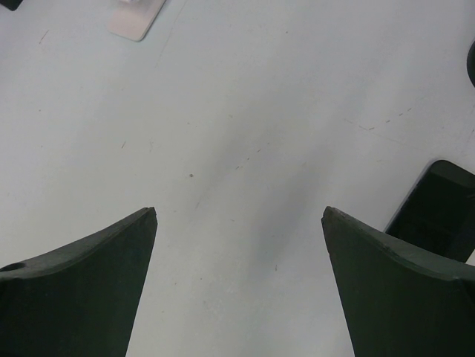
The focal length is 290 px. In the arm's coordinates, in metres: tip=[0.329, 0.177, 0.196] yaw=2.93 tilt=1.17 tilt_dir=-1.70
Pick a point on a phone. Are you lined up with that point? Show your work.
Phone: at (434, 219)
Going straight down, the gripper lands at: (270, 238)
Offset right in the picture ≈ 0.162 m
Offset up in the picture ≈ 0.014 m
Picture right, in the arm's axes = (cos(yaw), sin(yaw)) = (cos(2.93), sin(2.93)) = (-0.978, 0.210)
Picture up, in the arm's axes = (-sin(yaw), cos(yaw)) = (-0.210, -0.978)
Move = offset right × picture right + offset up × picture up = 0.162 × (-0.978, 0.210) + 0.014 × (-0.210, -0.978) = (-0.161, 0.020) m
Goal = tip + move = (0.329, 0.177) + (-0.161, 0.020) = (0.168, 0.197) m
Length of the move = √((-0.161)² + 0.020²) = 0.162 m
Lined up (within 0.02 m)? 0.162 ≥ 0.02, so no
